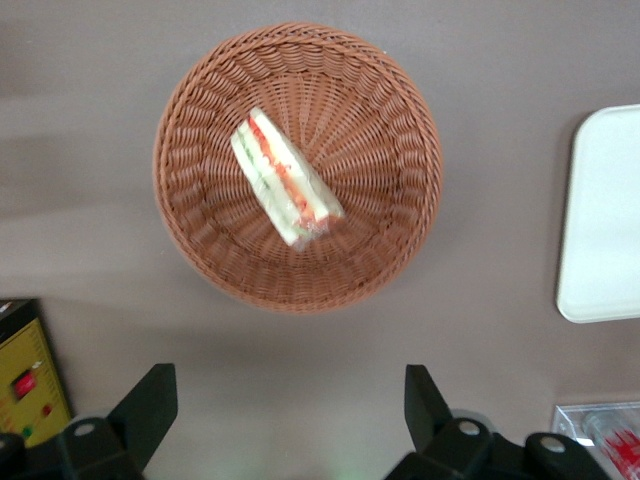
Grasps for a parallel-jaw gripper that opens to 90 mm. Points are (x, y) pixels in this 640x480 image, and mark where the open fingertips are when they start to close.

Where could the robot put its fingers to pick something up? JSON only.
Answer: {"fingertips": [[264, 221], [317, 170]]}

